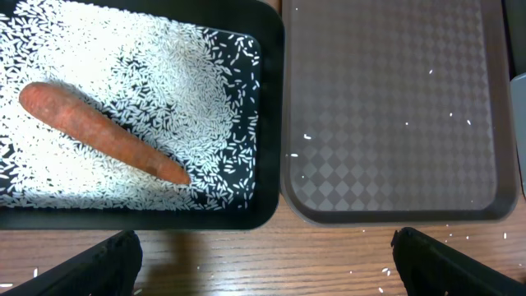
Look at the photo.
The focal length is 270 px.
distance camera to the carrot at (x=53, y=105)	18.1 cm
the carrot in-plane end effector correction	Left 14.4 cm; up 1.9 cm
